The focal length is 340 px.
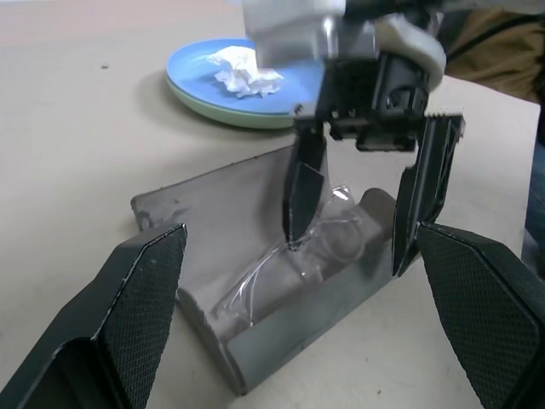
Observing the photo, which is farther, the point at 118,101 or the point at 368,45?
the point at 118,101

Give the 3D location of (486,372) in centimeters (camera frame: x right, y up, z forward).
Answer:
(4.5, -3.5, 6.9)

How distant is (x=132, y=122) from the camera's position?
30.0cm

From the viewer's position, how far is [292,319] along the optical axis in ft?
0.494

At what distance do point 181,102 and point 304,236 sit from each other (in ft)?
0.710

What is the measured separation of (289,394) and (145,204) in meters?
0.112

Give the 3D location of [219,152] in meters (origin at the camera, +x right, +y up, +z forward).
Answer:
(-0.044, 0.046, 0.283)

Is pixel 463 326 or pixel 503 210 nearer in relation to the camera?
pixel 463 326

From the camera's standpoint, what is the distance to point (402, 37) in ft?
0.490

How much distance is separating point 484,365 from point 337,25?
11.7 cm

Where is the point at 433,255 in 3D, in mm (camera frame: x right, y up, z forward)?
(46, -14, 93)

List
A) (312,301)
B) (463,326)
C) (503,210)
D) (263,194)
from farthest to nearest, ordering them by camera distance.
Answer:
1. (503,210)
2. (263,194)
3. (312,301)
4. (463,326)

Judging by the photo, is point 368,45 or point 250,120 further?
point 250,120

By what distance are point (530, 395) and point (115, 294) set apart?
77 millimetres

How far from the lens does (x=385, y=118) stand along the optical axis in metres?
0.165

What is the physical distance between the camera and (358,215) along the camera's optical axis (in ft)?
0.712

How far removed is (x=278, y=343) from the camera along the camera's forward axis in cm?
14.4

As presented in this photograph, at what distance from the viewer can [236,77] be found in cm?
34.5

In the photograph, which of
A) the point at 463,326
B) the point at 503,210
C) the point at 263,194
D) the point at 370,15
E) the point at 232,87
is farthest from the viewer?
the point at 232,87

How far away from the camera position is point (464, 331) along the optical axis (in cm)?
7.7

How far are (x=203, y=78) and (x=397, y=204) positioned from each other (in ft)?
0.974

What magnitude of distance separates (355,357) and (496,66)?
100.2 centimetres

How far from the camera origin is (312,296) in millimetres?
159
